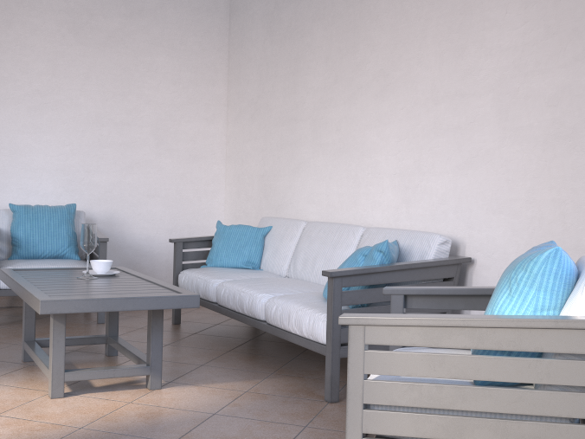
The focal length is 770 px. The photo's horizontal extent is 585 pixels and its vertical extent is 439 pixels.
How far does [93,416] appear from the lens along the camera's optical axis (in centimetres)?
315

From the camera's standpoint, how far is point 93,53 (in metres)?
6.00

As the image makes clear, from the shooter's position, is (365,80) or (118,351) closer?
(118,351)

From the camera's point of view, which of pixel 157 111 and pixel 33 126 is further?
pixel 157 111

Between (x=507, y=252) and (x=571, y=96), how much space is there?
30.5 inches

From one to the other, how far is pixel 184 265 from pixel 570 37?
9.89ft

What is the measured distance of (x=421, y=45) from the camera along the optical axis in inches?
167

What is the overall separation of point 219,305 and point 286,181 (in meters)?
1.29

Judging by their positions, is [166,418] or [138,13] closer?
[166,418]

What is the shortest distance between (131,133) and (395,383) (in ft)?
14.6

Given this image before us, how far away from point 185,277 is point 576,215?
8.75 feet

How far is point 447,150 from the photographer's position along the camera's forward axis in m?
4.05

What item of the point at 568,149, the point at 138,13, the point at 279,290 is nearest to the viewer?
the point at 568,149

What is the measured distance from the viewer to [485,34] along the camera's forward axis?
381 centimetres

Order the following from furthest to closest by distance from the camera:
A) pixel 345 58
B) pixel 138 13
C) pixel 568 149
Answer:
1. pixel 138 13
2. pixel 345 58
3. pixel 568 149

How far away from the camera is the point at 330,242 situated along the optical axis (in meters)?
4.59

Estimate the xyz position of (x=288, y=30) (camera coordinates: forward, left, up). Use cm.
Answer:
(560, 3, 138)

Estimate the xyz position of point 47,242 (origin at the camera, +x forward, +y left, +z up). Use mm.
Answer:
(5399, 1756, -168)

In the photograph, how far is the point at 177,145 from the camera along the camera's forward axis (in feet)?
20.9

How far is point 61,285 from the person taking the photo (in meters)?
3.65

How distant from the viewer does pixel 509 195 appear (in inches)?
144

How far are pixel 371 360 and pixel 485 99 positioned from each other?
2011mm

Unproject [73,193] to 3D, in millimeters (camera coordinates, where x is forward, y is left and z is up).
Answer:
(5985, 1733, 205)
